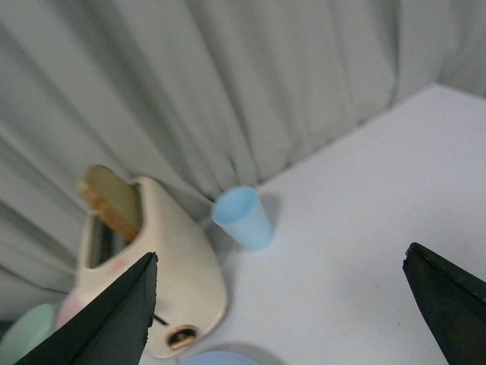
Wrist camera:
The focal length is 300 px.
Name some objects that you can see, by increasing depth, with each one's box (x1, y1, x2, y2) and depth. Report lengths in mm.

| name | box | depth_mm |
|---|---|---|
| cream toaster | [77, 177, 227, 358] | 364 |
| bread slice | [79, 165, 142, 242] | 385 |
| gray curtain | [0, 0, 486, 319] | 436 |
| light blue cup | [211, 186, 273, 249] | 490 |

